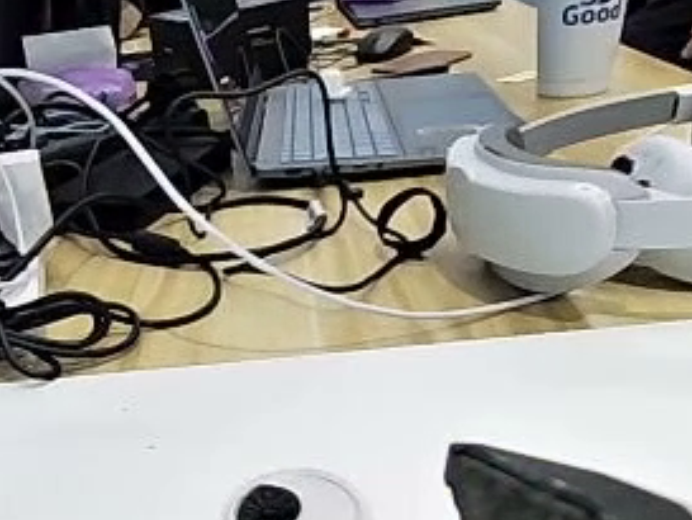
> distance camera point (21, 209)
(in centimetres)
48.3 cm
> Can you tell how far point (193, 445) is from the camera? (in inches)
13.0 in
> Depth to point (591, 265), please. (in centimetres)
42.2 cm
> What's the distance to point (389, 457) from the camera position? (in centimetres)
31.9 cm
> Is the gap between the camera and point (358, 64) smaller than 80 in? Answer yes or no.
yes
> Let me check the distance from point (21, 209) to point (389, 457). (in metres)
0.303 m
